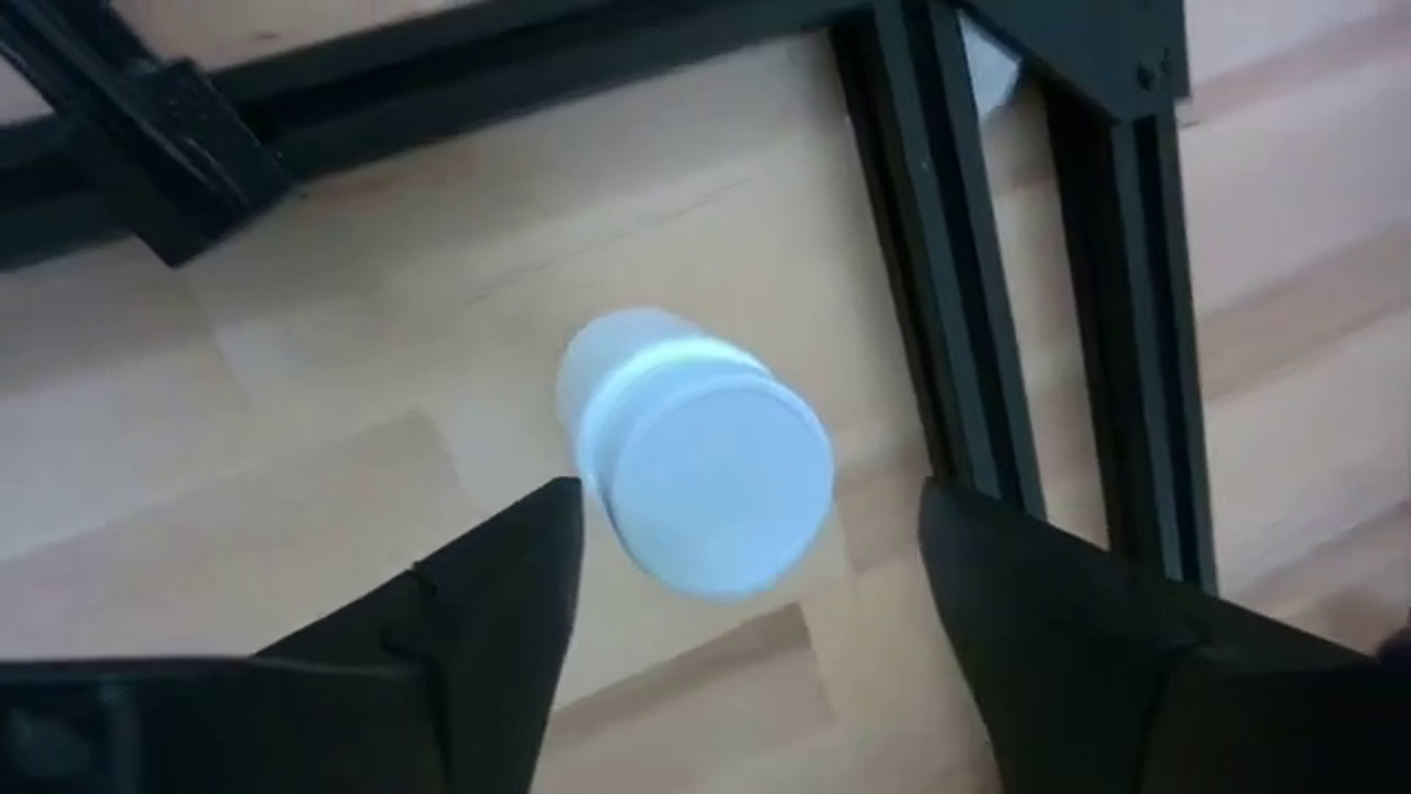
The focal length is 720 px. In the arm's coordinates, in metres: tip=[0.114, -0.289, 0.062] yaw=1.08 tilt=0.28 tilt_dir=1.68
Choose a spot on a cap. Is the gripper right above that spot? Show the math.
Cap: pixel (717, 486)
Spot straight below the gripper: (766, 514)
Error right in the image ~ -0.008 m
Error up in the image ~ 0.005 m
Image right, in the arm's axes = (cos(yaw), sin(yaw)) = (cos(1.08), sin(1.08)) = (0.471, 0.882)
Image up, in the arm's axes = (-sin(yaw), cos(yaw)) = (-0.882, 0.471)
Move = error right * image right + error up * image up = -0.008 * (0.471, 0.882) + 0.005 * (-0.882, 0.471) = (-0.008, -0.005) m
New position = tip + move = (0.114, -0.289) + (-0.008, -0.005) = (0.106, -0.294) m
Length of the move = sqrt((-0.008)**2 + (-0.005)**2) = 0.009 m
Lined up (within 0.02 m)? 0.009 < 0.02, so yes
